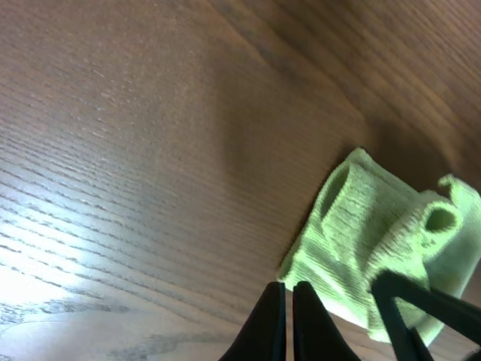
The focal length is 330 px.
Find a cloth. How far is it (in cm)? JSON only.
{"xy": [405, 225], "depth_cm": 17.6}
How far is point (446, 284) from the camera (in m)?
0.200
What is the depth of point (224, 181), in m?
0.217
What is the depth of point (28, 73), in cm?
17.2
